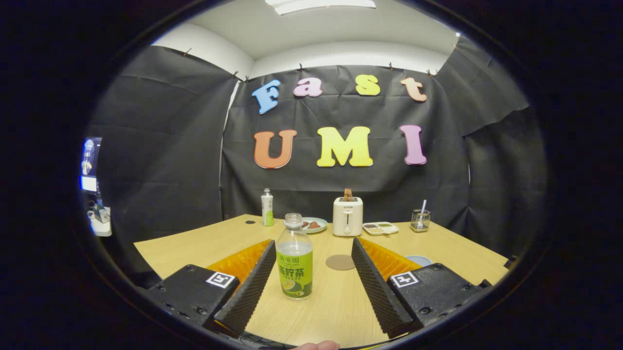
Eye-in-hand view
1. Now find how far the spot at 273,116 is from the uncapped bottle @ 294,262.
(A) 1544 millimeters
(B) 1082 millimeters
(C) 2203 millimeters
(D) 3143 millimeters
(B) 1082 millimeters
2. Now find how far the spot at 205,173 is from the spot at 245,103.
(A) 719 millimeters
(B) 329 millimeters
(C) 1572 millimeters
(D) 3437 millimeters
(A) 719 millimeters
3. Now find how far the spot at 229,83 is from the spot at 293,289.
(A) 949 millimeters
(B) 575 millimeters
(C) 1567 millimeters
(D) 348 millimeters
(C) 1567 millimeters
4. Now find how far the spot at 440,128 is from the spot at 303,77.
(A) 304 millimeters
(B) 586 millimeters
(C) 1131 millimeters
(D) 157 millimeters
(C) 1131 millimeters
